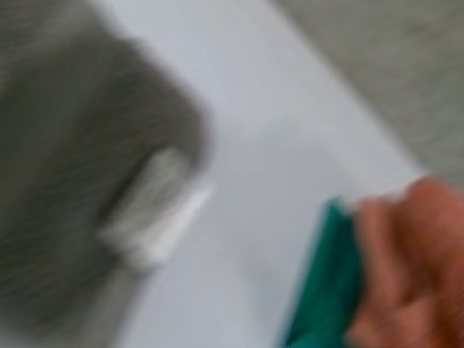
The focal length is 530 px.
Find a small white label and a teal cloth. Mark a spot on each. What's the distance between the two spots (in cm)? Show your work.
Small white label: pixel (157, 209), depth ≈ 30.0 cm
Teal cloth: pixel (335, 324), depth ≈ 28.5 cm
Difference across the image ≈ 11.4 cm
Depth difference = 30.0 − 28.5 = 1.5 cm
Straight-line distance = √(difference across the image² + depth difference²) = √(11.4² + 1.5²) = 11.5 cm
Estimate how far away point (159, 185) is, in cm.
31.3
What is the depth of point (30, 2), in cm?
33.4
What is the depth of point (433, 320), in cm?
23.7
